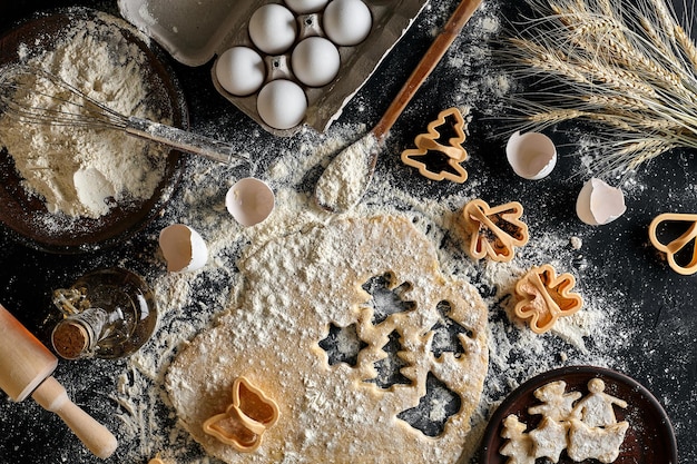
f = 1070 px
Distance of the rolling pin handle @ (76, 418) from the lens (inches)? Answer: The rolling pin handle @ (76, 418) sits 36.9 inches from the camera.
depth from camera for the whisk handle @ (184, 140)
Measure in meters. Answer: From where the picture was taken, the whisk handle @ (184, 140) is about 0.928 meters away.
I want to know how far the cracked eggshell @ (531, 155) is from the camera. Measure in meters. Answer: The distance between the lens and the cracked eggshell @ (531, 155) is 0.983 meters.
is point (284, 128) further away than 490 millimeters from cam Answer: yep
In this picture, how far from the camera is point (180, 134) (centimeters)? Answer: The camera is separated from point (180, 134) by 93.1 centimeters.
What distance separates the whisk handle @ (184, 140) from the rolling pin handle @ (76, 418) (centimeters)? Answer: The direct distance between the whisk handle @ (184, 140) and the rolling pin handle @ (76, 418) works out to 26.1 centimeters.
